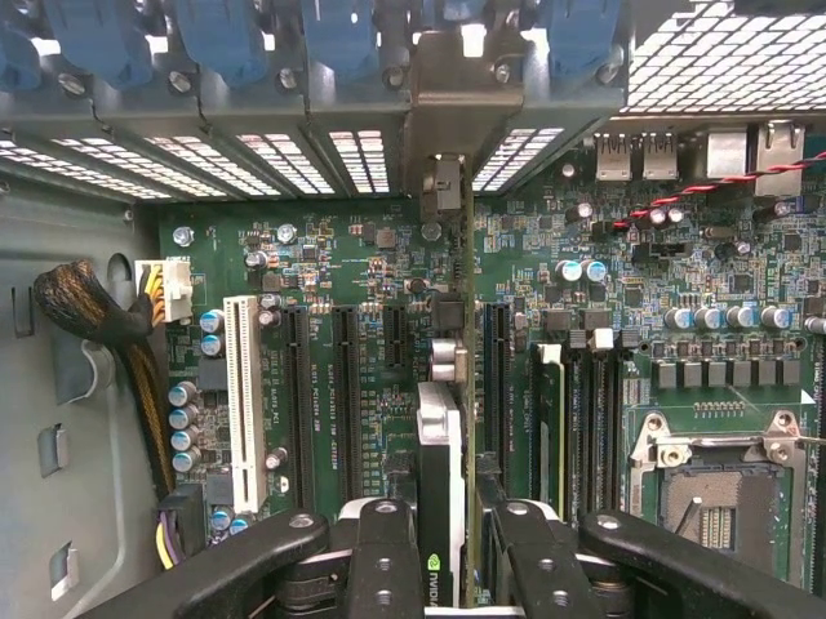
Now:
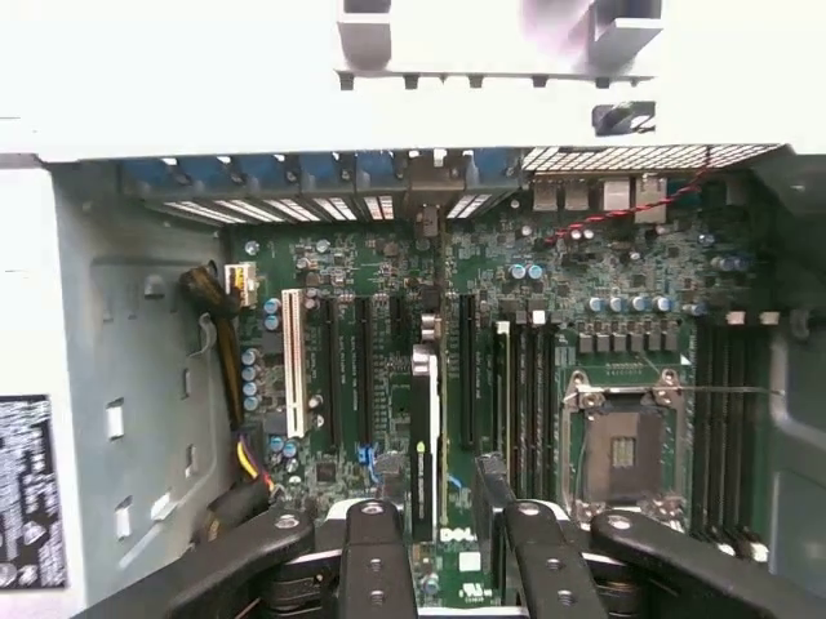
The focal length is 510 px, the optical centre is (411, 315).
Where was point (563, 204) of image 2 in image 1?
[640, 170]
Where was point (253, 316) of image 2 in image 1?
[187, 335]
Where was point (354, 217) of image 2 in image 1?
[330, 189]
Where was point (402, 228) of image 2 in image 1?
[401, 208]
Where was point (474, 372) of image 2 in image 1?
[506, 414]
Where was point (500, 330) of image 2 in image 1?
[546, 358]
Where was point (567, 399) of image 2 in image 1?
[638, 453]
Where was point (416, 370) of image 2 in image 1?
[427, 431]
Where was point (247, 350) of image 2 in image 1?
[177, 384]
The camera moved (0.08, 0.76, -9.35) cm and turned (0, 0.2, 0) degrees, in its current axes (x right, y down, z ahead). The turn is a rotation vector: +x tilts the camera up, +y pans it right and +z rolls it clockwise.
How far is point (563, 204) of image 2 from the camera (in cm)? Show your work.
In image 1: (640, 170)
Lens distortion: small
With the camera's turn undone = (640, 170) rotated by (0, -0.2, 0) degrees = (638, 170)
Shift in x = 638 - 563 = 75 px
Pixels from centre = 638 - 411 = 227 px
Depth = (focal length * move right - pixels from centre * move ahead) / shift = (510 * 0.08 - 227 * (-9.35)) / 75 = (40.8 - (-2122.45)) / 75 = 2163.25 / 75 = 28.8 cm
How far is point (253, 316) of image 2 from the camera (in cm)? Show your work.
In image 1: (187, 335)
Lens distortion: small
With the camera's turn undone = (187, 335) rotated by (0, -0.2, 0) degrees = (185, 335)
Shift in x = 185 - 253 = -68 px
Pixels from centre = 185 - 411 = -226 px
Depth = (focal length * move right - pixels from centre * move ahead) / shift = (510 * 0.08 - (-226) * (-9.35)) / (-68) = (40.8 - 2113.1) / (-68) = -2072.3 / (-68) = 30.5 cm
